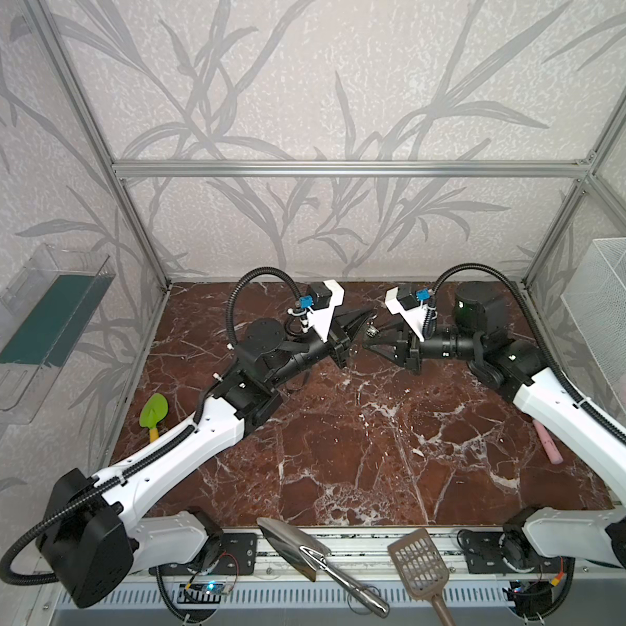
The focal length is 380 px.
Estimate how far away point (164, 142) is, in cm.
92.7
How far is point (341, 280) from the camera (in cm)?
126.4
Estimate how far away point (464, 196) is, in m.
1.059
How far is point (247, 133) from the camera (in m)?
0.914
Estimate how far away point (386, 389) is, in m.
0.995
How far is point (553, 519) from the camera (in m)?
0.600
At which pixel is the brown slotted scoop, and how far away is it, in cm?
(419, 562), 72.7 cm
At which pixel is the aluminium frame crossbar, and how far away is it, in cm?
(120, 169), 94.2 cm
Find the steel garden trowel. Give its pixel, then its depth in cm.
(307, 555), 73.8 cm
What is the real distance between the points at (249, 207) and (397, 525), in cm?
86.8
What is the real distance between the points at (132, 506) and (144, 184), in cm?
85.0
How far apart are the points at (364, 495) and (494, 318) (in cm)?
50.3
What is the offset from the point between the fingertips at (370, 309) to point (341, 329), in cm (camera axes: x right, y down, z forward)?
-5.0, 3.2, -4.7
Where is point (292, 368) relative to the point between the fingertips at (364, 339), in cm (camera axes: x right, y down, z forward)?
-11.8, 3.8, -8.6
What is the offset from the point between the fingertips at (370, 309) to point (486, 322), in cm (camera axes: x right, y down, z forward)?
15.4, 2.0, -10.4
